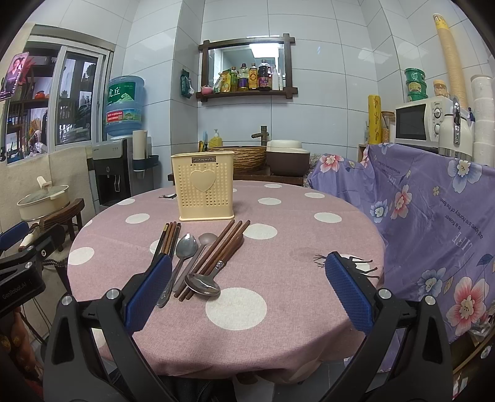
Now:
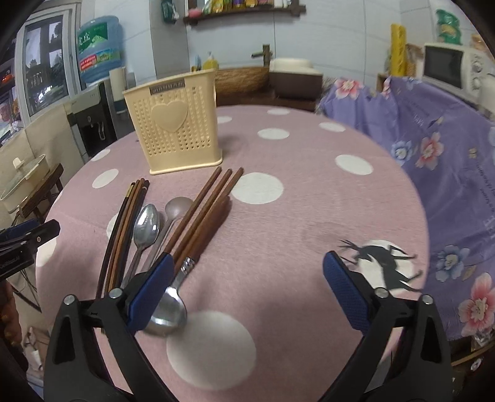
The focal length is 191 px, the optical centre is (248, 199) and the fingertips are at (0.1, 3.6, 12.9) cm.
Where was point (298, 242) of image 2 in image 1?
[287, 256]
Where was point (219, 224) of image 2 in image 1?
[237, 248]
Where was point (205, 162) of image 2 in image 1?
[223, 216]
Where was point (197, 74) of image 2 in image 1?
[224, 153]
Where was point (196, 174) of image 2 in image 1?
[216, 223]
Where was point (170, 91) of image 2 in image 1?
[205, 163]
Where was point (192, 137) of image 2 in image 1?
[215, 197]
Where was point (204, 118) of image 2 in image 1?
[225, 185]
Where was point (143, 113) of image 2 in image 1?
[184, 175]
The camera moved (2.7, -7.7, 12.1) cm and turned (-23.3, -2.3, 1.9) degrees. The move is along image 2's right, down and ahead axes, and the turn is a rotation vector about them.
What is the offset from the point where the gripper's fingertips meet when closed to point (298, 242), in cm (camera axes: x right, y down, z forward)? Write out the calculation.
Same point in image 1: (287, 256)
Lens distortion: small
With the camera's turn undone = (287, 256) rotated by (23.3, 2.3, -1.9) degrees = (294, 175)
Disparity in y = 175 − 242 = -67 px
Pixels from centre = 175 − 199 = -24 px
Depth = (focal length × move down − pixels from centre × move ahead) / disparity = (191 × (-7.7) − (-24) × 12.1) / (-67) = (-1470.7 − (-290.4)) / (-67) = -1180.3 / (-67) = 17.6 cm
Right of the camera ≈ 4.9 cm
Down from the camera ≈ 4.2 cm
Offset = (right, down, depth) − fingertips = (4.9, 4.2, 17.6) − (0.1, 3.6, 12.9) = (4.8, 0.6, 4.7) cm
Would closing now pinch that exact spot? no
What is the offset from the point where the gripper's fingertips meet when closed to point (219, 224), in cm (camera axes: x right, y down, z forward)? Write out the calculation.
Same point in image 1: (237, 248)
Lens distortion: small
With the camera's turn undone = (237, 248) rotated by (23.3, 2.3, -1.9) degrees = (245, 169)
Disparity in y = 169 − 224 = -55 px
Pixels from centre = 169 − 199 = -30 px
Depth = (focal length × move down − pixels from centre × move ahead) / disparity = (191 × (-7.7) − (-30) × 12.1) / (-55) = (-1470.7 − (-363)) / (-55) = -1107.7 / (-55) = 20.1 cm
Right of the camera = (x − centre x) × depth / focal length = (219 − 248) × 20.1 / 191 = -3.1 cm
Down from the camera = (y − centre y) × depth / focal length = (224 − 199) × 20.1 / 191 = 2.6 cm
Offset = (right, down, depth) − fingertips = (-3.1, 2.6, 20.1) − (0.1, 3.6, 12.9) = (-3.2, -1.0, 7.2) cm
Would closing now pinch that exact spot? no
